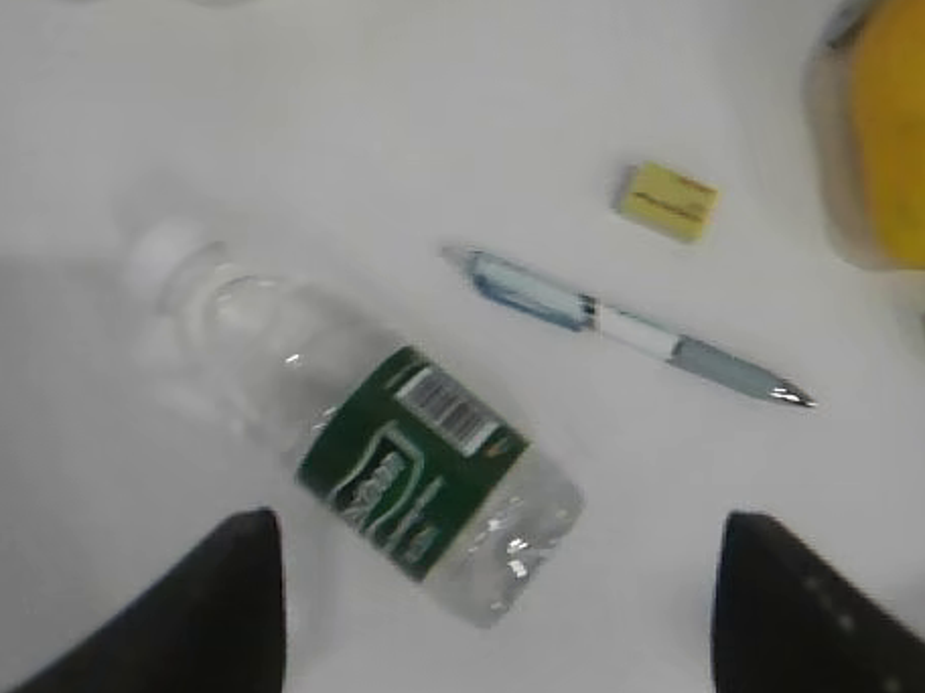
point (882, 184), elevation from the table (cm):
3.0
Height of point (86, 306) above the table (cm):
0.0
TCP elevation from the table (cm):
24.0
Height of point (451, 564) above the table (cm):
4.9
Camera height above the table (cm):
36.5
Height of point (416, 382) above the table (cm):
5.1
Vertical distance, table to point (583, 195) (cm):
0.0
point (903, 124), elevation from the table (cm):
4.0
